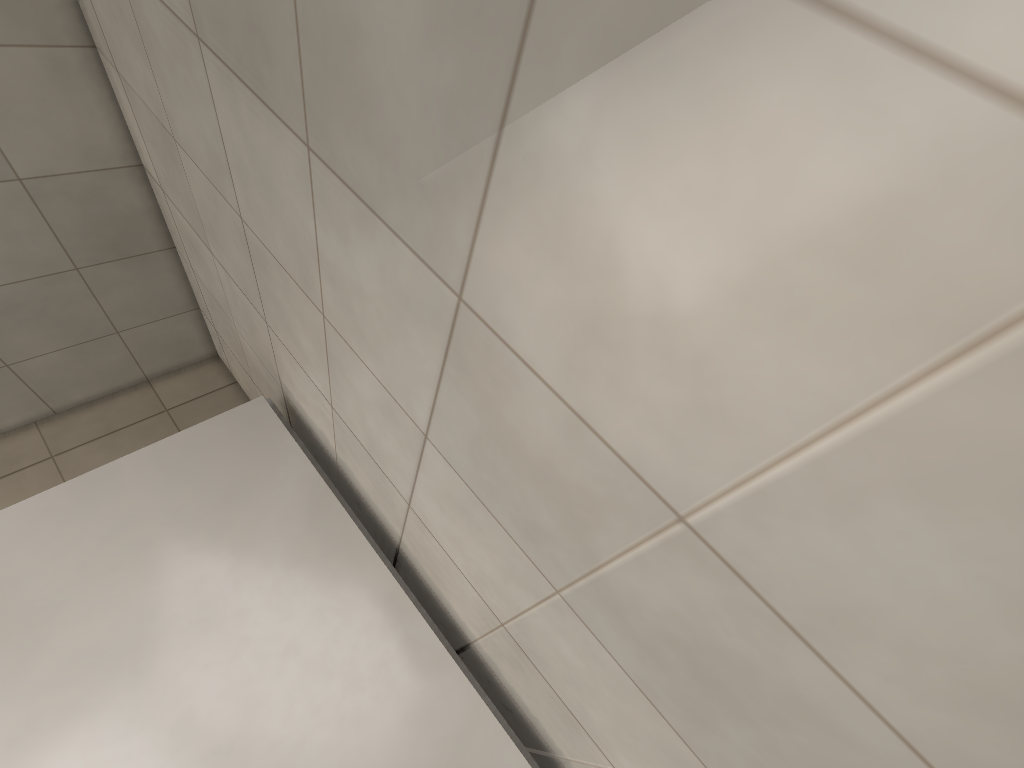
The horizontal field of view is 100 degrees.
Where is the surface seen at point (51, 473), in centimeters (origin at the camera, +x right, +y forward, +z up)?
(-137.0, 127.8, -26.6)

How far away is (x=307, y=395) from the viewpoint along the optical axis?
931 millimetres

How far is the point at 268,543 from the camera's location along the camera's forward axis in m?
0.860

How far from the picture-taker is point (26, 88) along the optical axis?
85.9 cm

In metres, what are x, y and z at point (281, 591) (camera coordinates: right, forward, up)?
(-0.440, 0.819, -0.396)

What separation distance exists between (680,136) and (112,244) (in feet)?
4.970

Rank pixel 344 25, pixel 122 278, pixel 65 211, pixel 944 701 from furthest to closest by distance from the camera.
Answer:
pixel 122 278 > pixel 65 211 > pixel 344 25 > pixel 944 701

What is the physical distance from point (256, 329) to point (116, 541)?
485 millimetres

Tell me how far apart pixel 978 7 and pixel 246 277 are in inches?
39.02

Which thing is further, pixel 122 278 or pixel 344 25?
pixel 122 278

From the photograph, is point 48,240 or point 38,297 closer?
point 48,240

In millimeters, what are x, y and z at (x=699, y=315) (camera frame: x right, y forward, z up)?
(101, 230, 37)

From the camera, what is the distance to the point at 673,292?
235mm

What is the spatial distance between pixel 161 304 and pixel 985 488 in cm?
178.4

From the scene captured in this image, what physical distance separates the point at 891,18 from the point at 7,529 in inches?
49.29

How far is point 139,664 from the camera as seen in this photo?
0.707 meters

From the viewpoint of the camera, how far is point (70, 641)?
70.1 cm

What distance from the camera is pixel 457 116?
288 mm

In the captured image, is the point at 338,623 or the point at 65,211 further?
the point at 65,211

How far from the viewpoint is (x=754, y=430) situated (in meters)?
0.237

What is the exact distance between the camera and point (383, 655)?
0.805 m

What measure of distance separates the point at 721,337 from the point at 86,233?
1521mm

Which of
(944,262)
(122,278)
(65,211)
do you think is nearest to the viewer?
(944,262)
